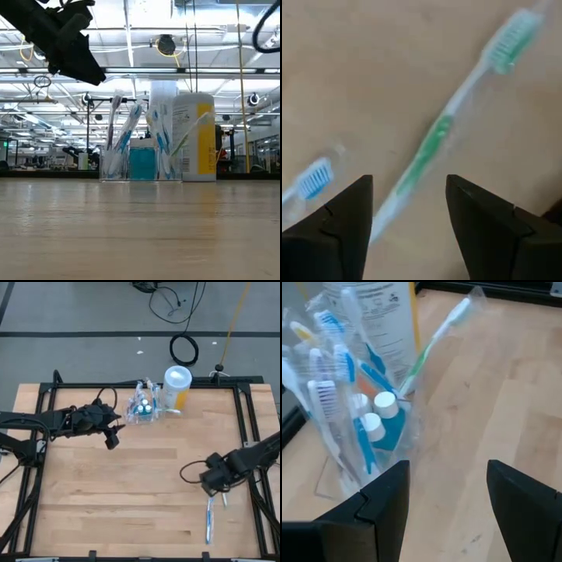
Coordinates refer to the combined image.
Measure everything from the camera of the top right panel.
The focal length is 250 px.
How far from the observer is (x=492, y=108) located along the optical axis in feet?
0.57

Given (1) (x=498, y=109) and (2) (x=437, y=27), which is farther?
(1) (x=498, y=109)

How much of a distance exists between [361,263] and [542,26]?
15.9cm

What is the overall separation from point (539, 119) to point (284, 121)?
0.554 feet

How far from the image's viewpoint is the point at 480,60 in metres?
0.16

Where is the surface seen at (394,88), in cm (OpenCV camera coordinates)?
(-1.8, -3.2, 15.5)

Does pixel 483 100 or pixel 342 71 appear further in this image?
pixel 483 100

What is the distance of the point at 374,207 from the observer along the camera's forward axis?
188 mm

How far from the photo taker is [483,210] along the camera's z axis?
0.08 meters

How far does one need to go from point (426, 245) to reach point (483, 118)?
11.8 centimetres

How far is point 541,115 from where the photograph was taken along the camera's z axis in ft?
0.60

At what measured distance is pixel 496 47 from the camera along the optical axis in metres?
0.16

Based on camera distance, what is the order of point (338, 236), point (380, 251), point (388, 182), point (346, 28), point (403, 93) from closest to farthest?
1. point (338, 236)
2. point (346, 28)
3. point (403, 93)
4. point (388, 182)
5. point (380, 251)

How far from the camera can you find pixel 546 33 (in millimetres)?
159

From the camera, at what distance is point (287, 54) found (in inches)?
5.27

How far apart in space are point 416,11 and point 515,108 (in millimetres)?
89

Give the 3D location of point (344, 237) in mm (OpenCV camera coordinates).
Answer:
(-19, 24, 58)
